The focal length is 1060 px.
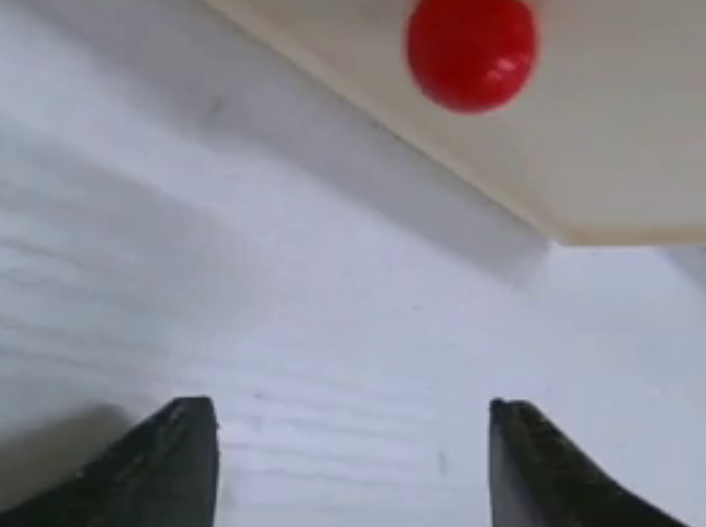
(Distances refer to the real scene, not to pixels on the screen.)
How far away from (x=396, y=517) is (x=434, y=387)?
0.03 m

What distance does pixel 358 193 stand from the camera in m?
0.20

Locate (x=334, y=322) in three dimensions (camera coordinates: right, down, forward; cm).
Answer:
(-0.3, 1.1, 19.0)

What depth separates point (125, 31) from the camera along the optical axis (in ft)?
0.50

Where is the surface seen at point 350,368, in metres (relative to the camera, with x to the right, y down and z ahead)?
(0.000, 0.019, 0.193)

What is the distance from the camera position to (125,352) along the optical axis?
0.493 feet

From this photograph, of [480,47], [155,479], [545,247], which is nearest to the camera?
[155,479]

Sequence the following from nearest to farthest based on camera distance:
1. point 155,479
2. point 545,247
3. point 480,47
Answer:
point 155,479
point 480,47
point 545,247

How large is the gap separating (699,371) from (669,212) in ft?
0.51

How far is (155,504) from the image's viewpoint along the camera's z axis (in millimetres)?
114

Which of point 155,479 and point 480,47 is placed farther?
point 480,47

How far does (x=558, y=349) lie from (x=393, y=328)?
7.6 cm

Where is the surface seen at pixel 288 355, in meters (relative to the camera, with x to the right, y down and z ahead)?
(-0.011, 0.016, 0.179)

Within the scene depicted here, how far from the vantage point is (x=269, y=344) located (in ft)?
0.57

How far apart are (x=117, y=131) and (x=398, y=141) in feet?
0.23

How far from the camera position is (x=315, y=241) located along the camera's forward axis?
0.19m

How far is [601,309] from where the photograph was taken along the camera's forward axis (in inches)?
11.43

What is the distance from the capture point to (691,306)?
1.154 ft

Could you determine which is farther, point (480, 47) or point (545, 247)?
point (545, 247)

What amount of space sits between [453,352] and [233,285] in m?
0.07

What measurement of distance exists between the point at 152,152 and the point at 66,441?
0.142 feet

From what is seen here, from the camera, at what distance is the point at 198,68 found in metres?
0.16

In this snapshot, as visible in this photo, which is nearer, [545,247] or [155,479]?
[155,479]
